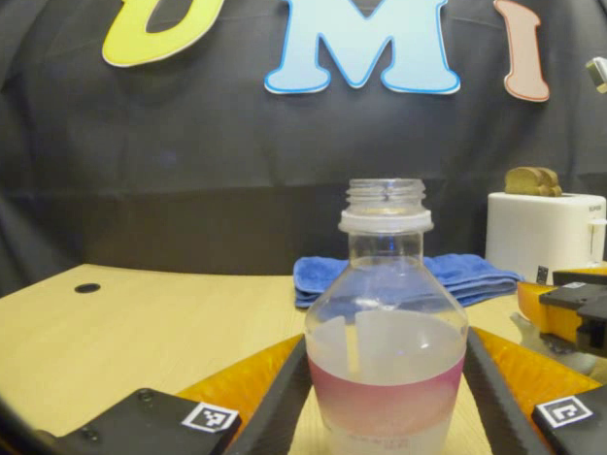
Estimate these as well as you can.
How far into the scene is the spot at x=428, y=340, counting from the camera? ~3.8 inches
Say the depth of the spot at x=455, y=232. ~21.1 inches
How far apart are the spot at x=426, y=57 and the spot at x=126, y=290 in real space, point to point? ~30.2 inches
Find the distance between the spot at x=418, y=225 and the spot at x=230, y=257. ~20.6 inches
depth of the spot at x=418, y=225 ~4.0 inches
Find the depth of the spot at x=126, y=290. ~20.3 inches
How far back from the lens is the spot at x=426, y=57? ~19.0 inches
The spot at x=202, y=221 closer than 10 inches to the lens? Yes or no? No
